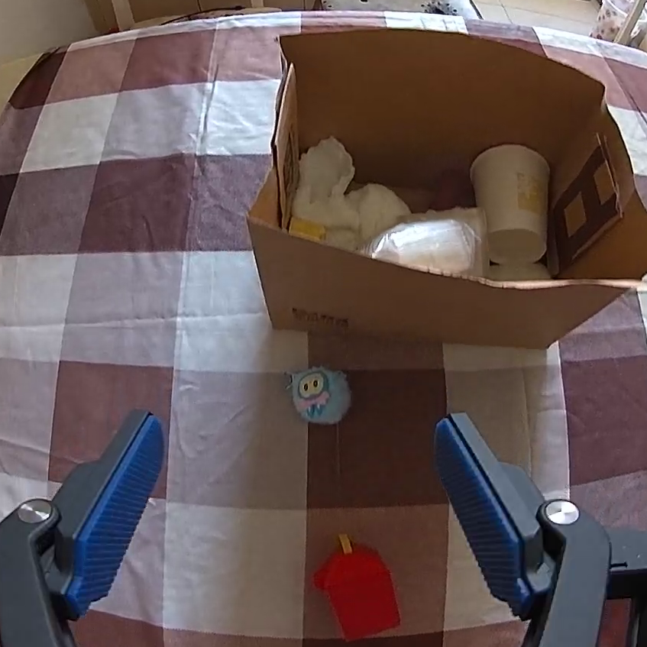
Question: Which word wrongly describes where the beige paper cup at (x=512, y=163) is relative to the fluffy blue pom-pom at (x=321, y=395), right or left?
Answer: left

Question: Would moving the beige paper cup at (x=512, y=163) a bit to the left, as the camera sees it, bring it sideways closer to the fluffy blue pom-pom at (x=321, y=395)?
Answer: yes

